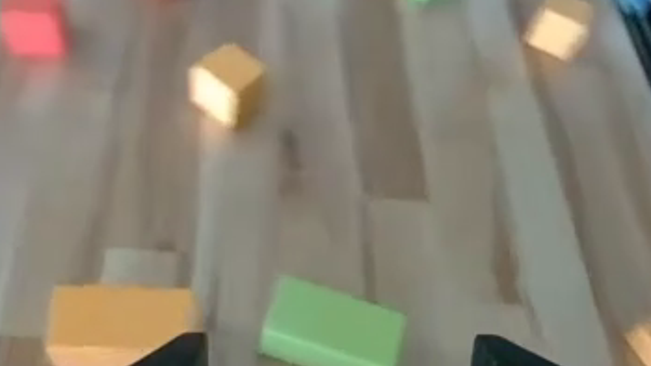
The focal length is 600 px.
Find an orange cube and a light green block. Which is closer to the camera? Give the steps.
Orange cube: at (227, 71), depth ≈ 33.6 cm
Light green block: at (335, 335), depth ≈ 26.6 cm
Compare the depths: 26.6 < 33.6
Closer: light green block
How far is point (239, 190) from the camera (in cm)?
33.2
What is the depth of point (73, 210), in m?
0.31
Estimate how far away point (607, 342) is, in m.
0.32
